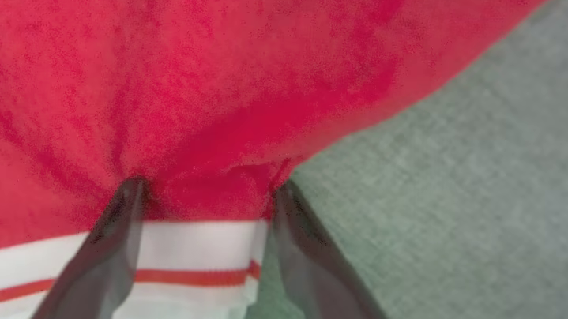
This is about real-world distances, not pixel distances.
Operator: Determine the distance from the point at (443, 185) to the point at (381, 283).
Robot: 30 mm
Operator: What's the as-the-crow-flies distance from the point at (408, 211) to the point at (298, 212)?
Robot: 29 mm
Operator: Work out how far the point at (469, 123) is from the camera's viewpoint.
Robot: 100 mm
